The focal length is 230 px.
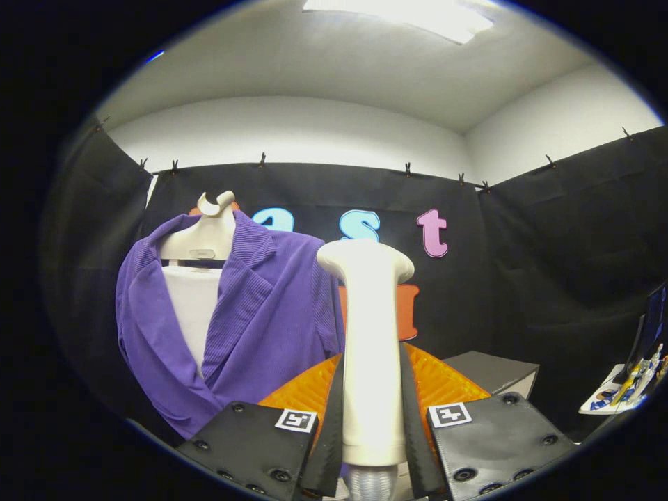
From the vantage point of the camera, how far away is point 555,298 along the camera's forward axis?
0.709m

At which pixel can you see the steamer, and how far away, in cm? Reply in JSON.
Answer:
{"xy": [369, 348], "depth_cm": 11.1}

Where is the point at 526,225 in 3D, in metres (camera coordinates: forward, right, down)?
(0.916, 1.040, -0.179)

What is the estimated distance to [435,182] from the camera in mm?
1168

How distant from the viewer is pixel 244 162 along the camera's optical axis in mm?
1119

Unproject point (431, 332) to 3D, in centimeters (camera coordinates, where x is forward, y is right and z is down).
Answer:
(94.5, 45.3, 44.9)

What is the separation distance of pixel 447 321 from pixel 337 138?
1.614m

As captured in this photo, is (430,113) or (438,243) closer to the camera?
(438,243)

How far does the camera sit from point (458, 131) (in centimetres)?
190.9

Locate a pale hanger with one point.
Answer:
[203,241]

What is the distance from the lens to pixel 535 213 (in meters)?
0.855

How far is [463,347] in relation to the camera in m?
0.935

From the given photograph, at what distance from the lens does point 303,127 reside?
4.997 feet

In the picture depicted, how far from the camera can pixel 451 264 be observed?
1.036 metres

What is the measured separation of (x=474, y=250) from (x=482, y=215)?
1.009 ft

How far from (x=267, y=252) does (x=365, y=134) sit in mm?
1715

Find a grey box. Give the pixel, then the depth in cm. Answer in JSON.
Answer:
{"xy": [497, 371], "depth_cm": 45.3}

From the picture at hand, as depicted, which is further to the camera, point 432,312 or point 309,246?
point 432,312

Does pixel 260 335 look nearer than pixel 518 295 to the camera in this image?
Yes

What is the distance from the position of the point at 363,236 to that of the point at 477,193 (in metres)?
0.880

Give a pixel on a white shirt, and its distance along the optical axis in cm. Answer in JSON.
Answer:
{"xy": [191, 300], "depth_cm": 29.9}
